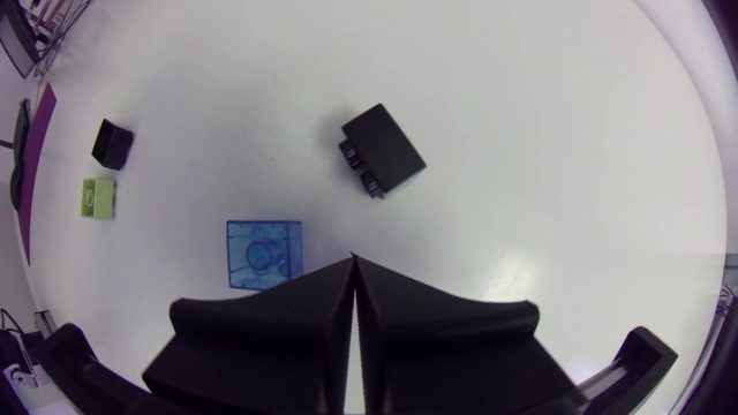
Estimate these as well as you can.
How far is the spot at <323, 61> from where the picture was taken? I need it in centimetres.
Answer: About 13.5 centimetres
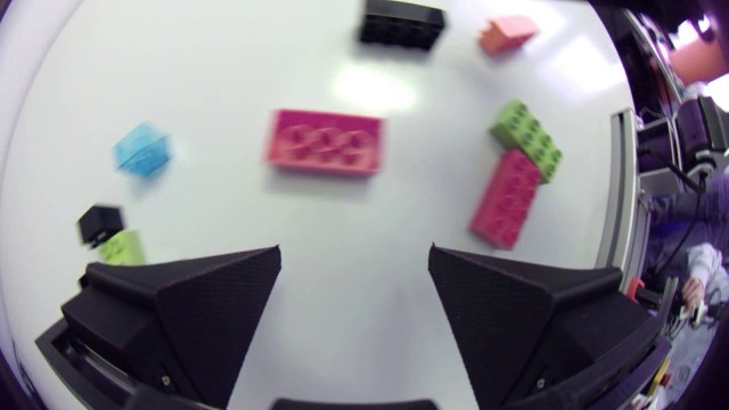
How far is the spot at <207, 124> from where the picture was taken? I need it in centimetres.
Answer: About 15.5 centimetres
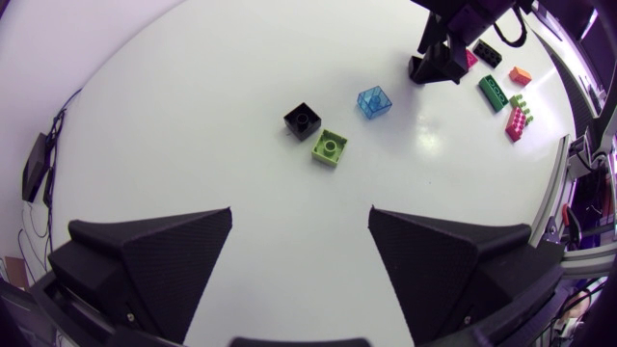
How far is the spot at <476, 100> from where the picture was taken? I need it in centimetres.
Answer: About 26.6 centimetres
